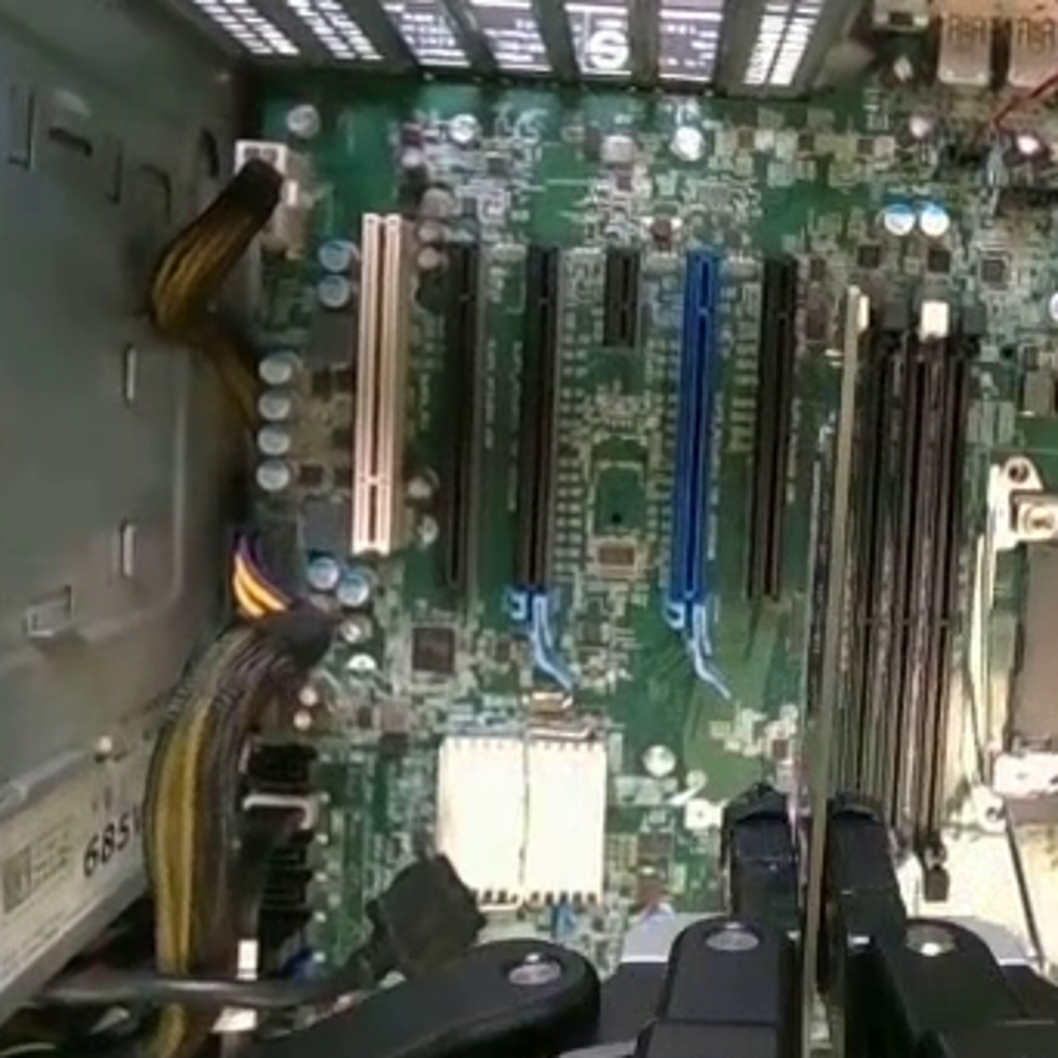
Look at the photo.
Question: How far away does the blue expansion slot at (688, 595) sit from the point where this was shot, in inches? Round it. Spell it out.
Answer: Twelve inches

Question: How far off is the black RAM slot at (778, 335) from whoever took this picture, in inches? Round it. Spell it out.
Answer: Thirteen inches

